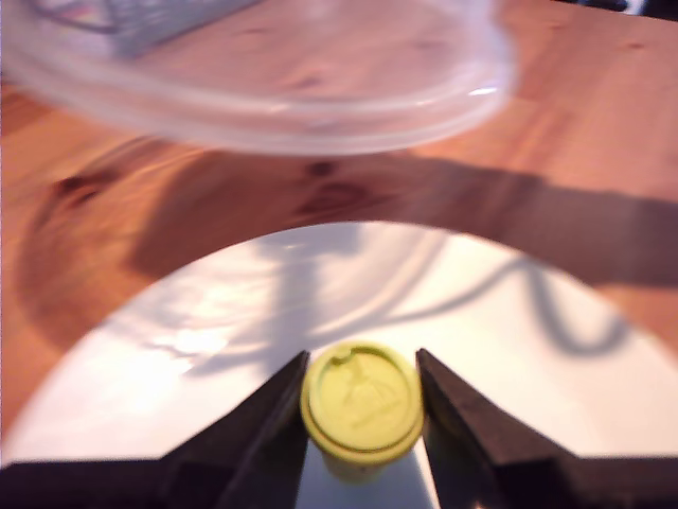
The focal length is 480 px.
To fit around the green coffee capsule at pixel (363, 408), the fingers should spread 2.8 cm.
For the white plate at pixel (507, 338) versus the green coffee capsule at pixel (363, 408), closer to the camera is the green coffee capsule.
